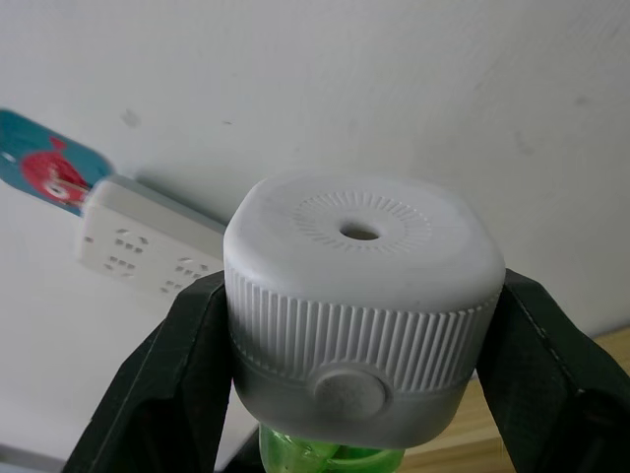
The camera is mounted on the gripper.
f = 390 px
* **straight-line distance the surface at (403, 399) to the surface at (369, 221):** 3.7 cm
* **nearest pick (the mosquito repellent heater at pixel (361, 295), the surface at (283, 55)):** the mosquito repellent heater at pixel (361, 295)
* **the surface at (279, 246) observed depth:** 7.1 cm
* **the surface at (66, 57) camera depth:** 18.7 cm
* **the surface at (478, 346) observed depth:** 7.4 cm
* **the surface at (369, 221) range from camera:** 8.5 cm
* **lens-to-surface at (164, 170) distance:** 23.5 cm
* **the surface at (403, 399) camera depth:** 7.2 cm
